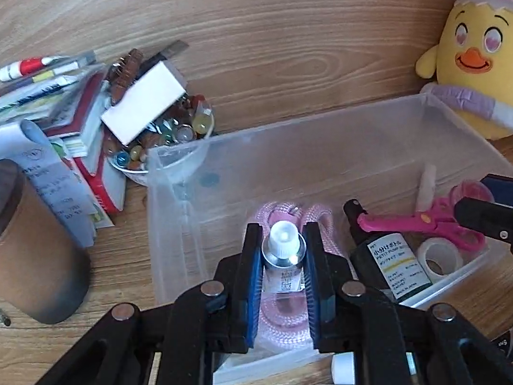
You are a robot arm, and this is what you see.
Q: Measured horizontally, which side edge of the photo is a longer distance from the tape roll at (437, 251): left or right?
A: left
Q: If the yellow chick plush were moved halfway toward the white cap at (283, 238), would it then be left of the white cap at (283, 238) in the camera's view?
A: no
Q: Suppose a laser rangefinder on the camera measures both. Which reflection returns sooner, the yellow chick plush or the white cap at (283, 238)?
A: the white cap
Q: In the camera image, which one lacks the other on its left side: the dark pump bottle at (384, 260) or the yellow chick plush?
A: the dark pump bottle
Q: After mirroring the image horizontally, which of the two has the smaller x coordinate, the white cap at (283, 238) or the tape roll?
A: the tape roll
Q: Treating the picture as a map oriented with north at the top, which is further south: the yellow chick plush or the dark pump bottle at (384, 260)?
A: the dark pump bottle
